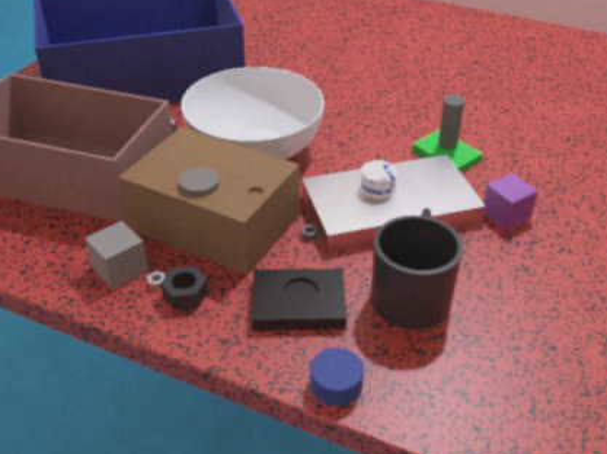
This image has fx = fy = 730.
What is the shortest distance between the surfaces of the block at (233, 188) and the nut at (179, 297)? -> 3.0 centimeters
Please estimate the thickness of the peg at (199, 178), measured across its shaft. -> 4.0 centimeters
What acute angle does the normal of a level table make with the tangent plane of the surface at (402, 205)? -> 90°
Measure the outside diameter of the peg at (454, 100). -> 2.5 centimeters
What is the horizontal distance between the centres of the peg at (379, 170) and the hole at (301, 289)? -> 17.1 centimeters
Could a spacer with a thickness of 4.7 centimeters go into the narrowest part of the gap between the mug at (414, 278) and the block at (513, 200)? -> Yep
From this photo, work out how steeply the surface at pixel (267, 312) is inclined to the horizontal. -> 2°
